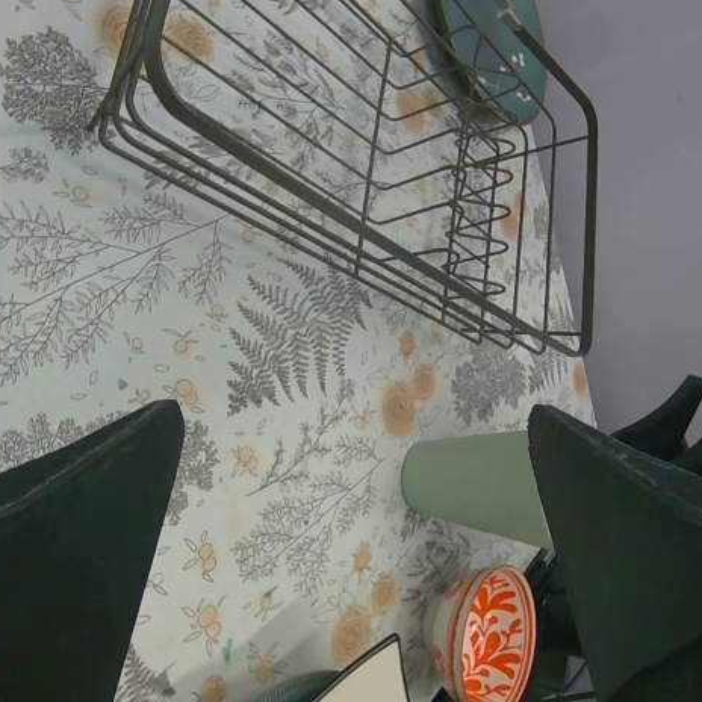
Comparing the pale green cup with the rack seen at (312,105), which one lies closer to the fingertips of the gripper?
Answer: The pale green cup
Which sideways direction, as seen in the image, moves the gripper away from the bowl seen at (480,625)?
Answer: Left
To land on the pale green cup, should the bowl seen at (480,625) move up or down on screen?
Answer: Up
Would a 13 cm advance of the gripper push its fingertips past the spot where they're even with the bowl seen at (480,625)?
Answer: Yes
